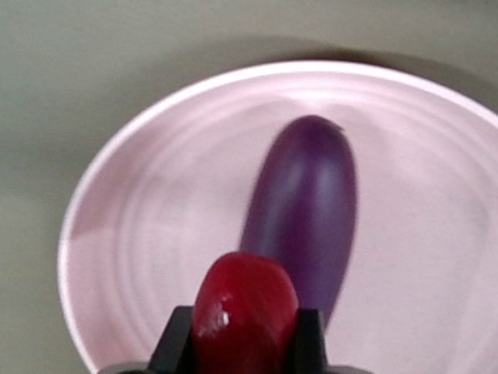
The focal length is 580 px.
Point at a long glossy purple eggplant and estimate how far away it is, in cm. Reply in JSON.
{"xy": [301, 214], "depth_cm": 18.8}
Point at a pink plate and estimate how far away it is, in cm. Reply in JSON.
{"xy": [473, 291], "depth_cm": 22.1}
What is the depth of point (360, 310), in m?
0.231
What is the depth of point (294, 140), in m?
0.191
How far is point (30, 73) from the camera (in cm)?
21.4
